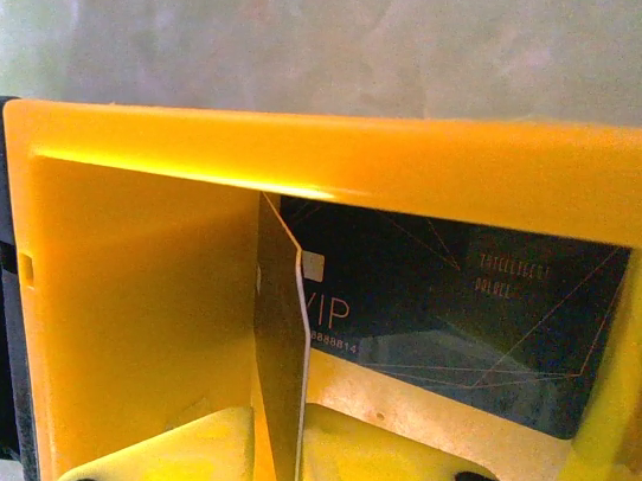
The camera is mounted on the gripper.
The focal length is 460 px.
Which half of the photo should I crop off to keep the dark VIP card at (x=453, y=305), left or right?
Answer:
left
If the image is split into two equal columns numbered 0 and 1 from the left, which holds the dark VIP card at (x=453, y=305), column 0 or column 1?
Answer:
column 1
